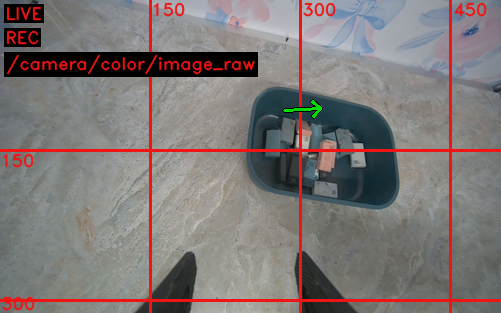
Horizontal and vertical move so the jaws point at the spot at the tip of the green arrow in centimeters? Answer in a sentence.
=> Move 13.1 centimeters right and 2.1 centimeters up.
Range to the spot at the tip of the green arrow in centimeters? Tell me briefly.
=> Close to 31.5 centimeters.
